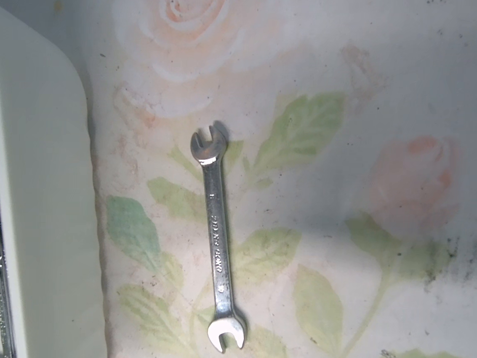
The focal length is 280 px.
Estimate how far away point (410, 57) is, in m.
0.14
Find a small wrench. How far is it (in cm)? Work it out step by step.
Position in the image: (209, 153)
Endpoints: (209, 143), (226, 333)
Apparent span = √((226 - 209)² + (333 - 143)²) = 191 px
Real span ≈ 10.4 cm
Depth = focal length × real span / apparent span = 280 × 10.4 / 191 = 15.2 cm
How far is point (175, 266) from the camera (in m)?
0.18
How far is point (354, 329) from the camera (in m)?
0.16
